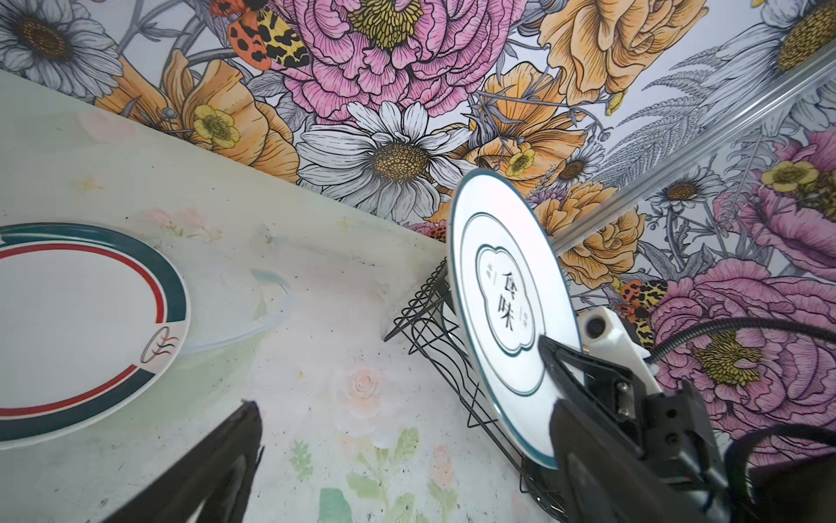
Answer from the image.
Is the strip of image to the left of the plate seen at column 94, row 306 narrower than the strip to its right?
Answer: yes
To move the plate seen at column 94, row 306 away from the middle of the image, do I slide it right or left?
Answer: left
